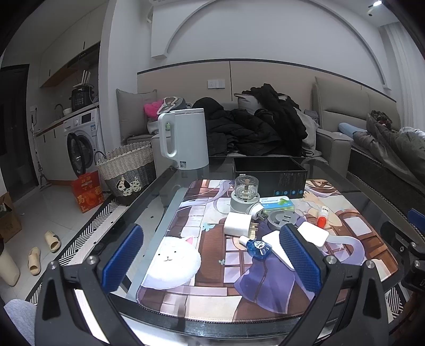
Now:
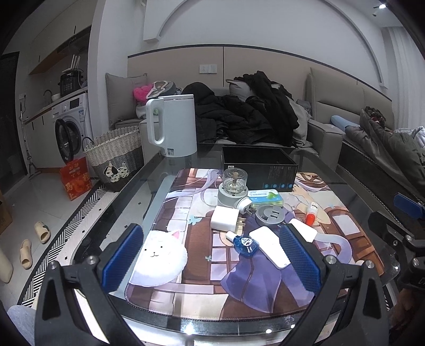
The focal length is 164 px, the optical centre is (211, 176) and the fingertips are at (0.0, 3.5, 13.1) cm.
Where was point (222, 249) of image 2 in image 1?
[235, 253]
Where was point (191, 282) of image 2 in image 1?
[204, 285]
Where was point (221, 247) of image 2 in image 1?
[234, 251]
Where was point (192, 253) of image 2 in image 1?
[205, 258]
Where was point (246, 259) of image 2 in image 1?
[259, 262]
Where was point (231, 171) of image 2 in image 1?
[243, 178]
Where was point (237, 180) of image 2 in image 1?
[249, 186]
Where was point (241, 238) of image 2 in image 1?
[253, 242]
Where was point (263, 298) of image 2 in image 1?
[276, 299]
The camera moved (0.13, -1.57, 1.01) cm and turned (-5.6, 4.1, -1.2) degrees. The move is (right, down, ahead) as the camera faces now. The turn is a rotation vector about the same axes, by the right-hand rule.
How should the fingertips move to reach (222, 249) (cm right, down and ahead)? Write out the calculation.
In image 1: (235, 253)
Lens distortion: too large to triangulate
Depth ≈ 23.3 cm
Right of the camera ≈ 1.7 cm
Down from the camera ≈ 11.1 cm
Offset = (right, down, depth) - fingertips = (1.7, 11.1, 23.3) - (0.0, 3.5, 13.1) = (1.7, 7.6, 10.2) cm
Between the fingers? no
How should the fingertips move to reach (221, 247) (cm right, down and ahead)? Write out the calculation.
In image 1: (234, 251)
Lens distortion: too large to triangulate
Depth ≈ 23.7 cm
Right of the camera ≈ 1.5 cm
Down from the camera ≈ 10.9 cm
Offset = (right, down, depth) - fingertips = (1.5, 10.9, 23.7) - (0.0, 3.5, 13.1) = (1.5, 7.4, 10.6) cm
Between the fingers? no
